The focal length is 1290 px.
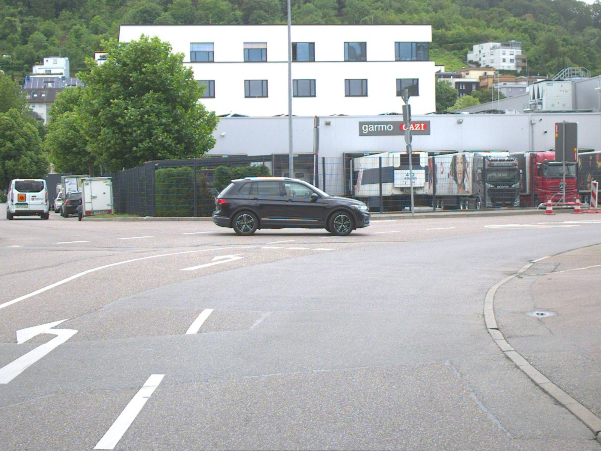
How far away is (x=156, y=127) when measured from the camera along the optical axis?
61.2m

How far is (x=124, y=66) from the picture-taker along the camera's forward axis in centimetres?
6204

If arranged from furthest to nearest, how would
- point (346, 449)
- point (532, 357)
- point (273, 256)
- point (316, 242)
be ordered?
point (316, 242) > point (273, 256) > point (532, 357) > point (346, 449)

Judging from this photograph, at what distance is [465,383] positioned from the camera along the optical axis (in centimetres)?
1035

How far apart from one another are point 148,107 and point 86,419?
54.0 m

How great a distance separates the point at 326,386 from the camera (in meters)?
10.1

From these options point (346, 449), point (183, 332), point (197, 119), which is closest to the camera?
point (346, 449)

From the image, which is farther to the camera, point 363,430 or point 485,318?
point 485,318

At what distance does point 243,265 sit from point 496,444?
17.1 m

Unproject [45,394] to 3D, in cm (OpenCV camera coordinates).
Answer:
(-190, 125, 959)

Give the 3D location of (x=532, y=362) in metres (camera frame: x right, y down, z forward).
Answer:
(2.06, 1.21, 11.43)

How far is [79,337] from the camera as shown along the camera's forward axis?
522 inches

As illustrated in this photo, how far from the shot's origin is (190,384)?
10.3 metres

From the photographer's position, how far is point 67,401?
9.30 meters

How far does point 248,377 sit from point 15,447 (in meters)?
3.36

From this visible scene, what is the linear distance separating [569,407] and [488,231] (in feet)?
103

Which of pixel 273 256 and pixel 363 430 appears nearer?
pixel 363 430

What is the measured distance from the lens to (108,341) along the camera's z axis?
1300 centimetres

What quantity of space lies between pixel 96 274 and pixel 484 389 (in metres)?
13.3

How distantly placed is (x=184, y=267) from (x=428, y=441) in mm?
16757

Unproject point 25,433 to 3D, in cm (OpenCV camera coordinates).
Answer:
(-171, 129, 803)

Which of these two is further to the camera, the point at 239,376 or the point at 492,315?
the point at 492,315

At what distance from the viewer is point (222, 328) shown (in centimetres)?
1433
